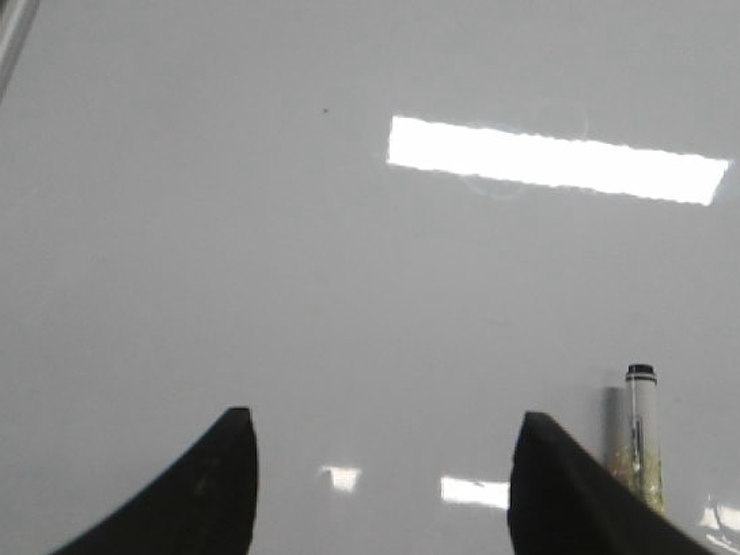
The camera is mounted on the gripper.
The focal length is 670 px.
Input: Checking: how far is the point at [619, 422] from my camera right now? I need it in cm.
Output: 36 centimetres
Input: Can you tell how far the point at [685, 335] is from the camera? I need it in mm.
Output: 383 millimetres
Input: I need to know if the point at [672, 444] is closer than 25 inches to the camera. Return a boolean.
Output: true
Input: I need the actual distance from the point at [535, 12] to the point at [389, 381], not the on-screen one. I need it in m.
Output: 0.26 metres
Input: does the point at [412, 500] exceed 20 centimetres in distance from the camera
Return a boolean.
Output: true
